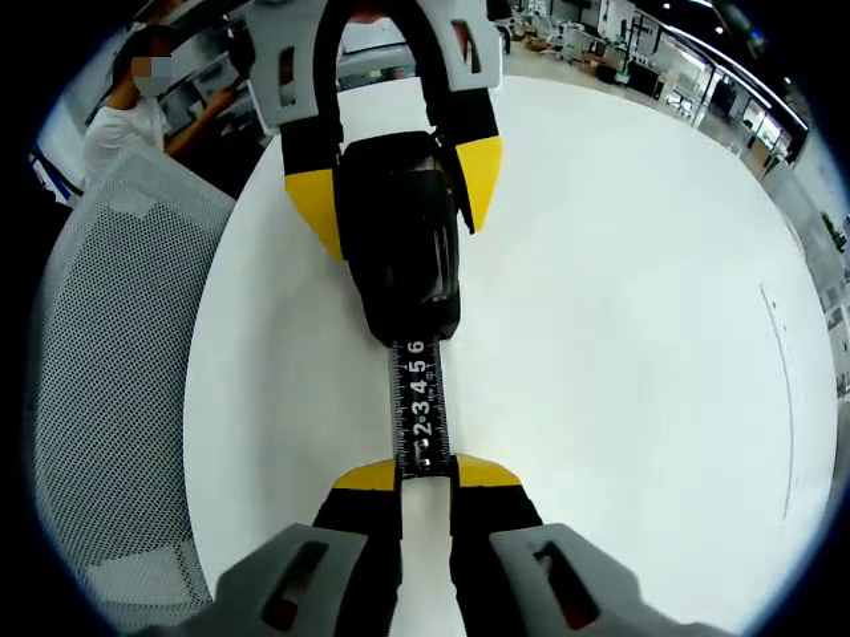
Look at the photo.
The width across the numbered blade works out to 2.3 cm.
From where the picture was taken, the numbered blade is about 11.6 cm away.
